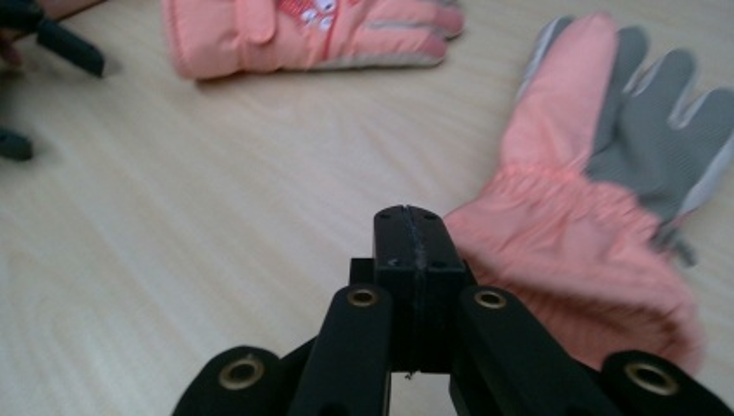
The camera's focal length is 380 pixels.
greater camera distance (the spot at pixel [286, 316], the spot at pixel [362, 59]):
the spot at pixel [362, 59]
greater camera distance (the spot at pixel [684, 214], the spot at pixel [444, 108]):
the spot at pixel [444, 108]
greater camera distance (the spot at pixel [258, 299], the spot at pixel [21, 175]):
the spot at pixel [21, 175]
